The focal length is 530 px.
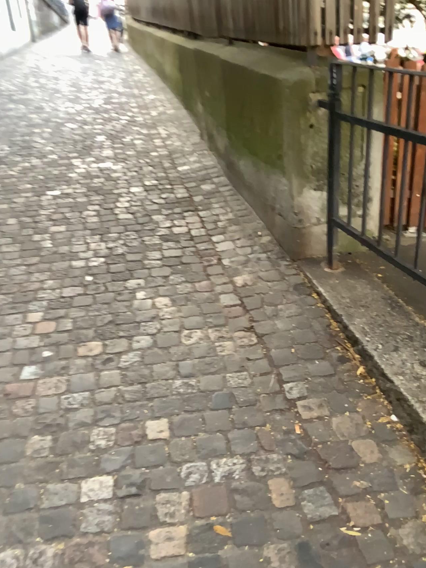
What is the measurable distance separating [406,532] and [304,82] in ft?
6.23

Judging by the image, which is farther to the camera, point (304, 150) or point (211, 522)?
point (304, 150)

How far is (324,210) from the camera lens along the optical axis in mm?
2603

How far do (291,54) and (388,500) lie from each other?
7.22 ft

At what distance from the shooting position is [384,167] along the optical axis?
2.55 metres

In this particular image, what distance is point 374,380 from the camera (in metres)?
1.96

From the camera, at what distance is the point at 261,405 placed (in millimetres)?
1893

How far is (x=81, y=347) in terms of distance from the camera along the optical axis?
7.34 ft

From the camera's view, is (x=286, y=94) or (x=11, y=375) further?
(x=286, y=94)

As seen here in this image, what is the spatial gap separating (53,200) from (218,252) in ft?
4.82

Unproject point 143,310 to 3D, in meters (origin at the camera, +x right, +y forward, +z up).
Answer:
(-0.32, 2.49, -0.12)

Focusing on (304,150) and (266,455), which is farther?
(304,150)

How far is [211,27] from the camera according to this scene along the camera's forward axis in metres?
4.21

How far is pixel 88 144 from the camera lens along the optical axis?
5.01 m

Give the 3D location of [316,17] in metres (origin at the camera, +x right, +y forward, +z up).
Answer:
(0.47, 2.42, 1.22)

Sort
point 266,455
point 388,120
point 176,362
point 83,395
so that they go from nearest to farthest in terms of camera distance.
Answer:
point 266,455, point 83,395, point 176,362, point 388,120

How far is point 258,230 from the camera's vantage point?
3.20 metres

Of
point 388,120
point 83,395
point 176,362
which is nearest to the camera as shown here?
point 83,395

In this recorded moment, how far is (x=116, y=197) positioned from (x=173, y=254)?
3.45ft

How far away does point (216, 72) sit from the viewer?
147 inches

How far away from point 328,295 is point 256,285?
38 centimetres

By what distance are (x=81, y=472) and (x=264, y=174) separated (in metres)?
1.98

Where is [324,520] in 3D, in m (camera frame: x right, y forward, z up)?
(0.31, 1.47, -0.66)
